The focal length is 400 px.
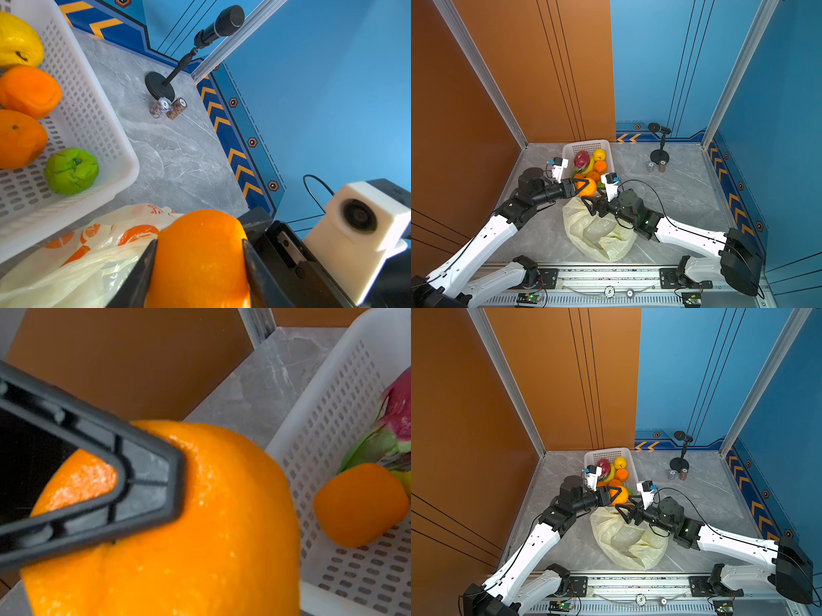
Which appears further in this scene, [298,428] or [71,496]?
[298,428]

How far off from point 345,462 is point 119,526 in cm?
34.0

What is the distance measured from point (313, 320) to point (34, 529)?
2.475 feet

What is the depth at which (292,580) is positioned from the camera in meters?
0.08

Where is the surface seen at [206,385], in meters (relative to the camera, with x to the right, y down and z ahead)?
(-0.004, -0.138, 0.764)

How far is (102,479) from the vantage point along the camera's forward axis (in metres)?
0.09

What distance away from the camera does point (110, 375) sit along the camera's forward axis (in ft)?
2.10

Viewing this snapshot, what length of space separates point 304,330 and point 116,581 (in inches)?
28.44

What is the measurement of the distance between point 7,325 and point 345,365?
1.228 feet

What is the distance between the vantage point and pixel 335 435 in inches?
16.95

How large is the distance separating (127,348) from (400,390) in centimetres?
41.3

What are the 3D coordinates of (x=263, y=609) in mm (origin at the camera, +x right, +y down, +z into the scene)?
(10, 26, 78)

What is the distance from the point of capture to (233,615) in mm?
76

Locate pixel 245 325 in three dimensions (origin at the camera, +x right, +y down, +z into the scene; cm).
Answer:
(7.3, -25.6, 79.9)

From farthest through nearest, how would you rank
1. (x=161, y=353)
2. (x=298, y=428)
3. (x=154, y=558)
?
(x=161, y=353), (x=298, y=428), (x=154, y=558)

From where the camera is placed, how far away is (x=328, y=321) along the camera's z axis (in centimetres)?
73.1

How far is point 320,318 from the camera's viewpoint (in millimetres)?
741

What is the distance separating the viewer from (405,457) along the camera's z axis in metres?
0.41

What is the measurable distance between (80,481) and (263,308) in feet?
2.54

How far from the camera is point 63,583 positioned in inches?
3.40

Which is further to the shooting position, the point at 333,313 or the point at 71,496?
the point at 333,313

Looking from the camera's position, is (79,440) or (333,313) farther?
(333,313)

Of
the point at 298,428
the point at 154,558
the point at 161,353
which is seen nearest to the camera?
the point at 154,558
